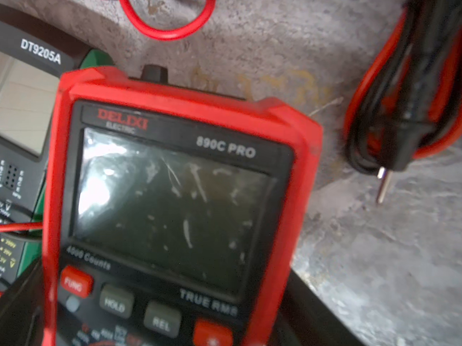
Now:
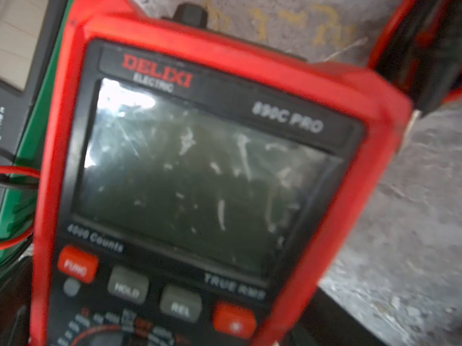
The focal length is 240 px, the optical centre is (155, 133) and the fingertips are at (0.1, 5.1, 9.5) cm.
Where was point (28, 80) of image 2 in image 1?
[43, 147]
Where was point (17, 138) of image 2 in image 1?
[35, 197]
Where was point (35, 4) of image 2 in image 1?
[49, 87]
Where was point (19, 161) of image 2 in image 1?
[37, 217]
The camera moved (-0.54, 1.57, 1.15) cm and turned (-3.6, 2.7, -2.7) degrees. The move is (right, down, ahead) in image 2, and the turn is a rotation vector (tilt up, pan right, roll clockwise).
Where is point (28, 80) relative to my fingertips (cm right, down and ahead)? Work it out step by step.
Same point in image 1: (43, 147)
Lens distortion: small
With the camera's turn undone = (43, 147) rotated by (3.6, -2.7, 2.7) degrees = (29, 126)
Parallax in y = 126 - 80 = 46 px
Pixels from centre = 126 - 133 = -7 px
Depth = (focal length * move down - pixels from centre * move ahead) / parallax = (240 * 1.57 - (-7) * 1.15) / 46 = (376.8 - (-8.05)) / 46 = 384.85 / 46 = 8.4 cm
Right of the camera ≈ -4.4 cm
Down from the camera ≈ -1.7 cm
Offset = (right, down, depth) - fingertips = (-4.4, -1.7, 8.4) - (0.1, 5.1, 9.5) = (-4.5, -6.8, -1.1) cm
Would closing now pinch that exact spot? no
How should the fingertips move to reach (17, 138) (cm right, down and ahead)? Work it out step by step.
Same point in image 1: (35, 197)
Lens distortion: small, but non-square pixels can throw off triangulation
Depth by eye ≈ 9.3 cm
Right of the camera = (x - centre x) * depth / focal length = (17 - 155) * 9.3 / 240 = -5.3 cm
Down from the camera = (y - centre y) * depth / focal length = (138 - 133) * 9.3 / 240 = 0.2 cm
Offset = (right, down, depth) - fingertips = (-5.3, 0.2, 9.3) - (0.1, 5.1, 9.5) = (-5.4, -4.9, -0.2) cm
Would closing now pinch that exact spot? no
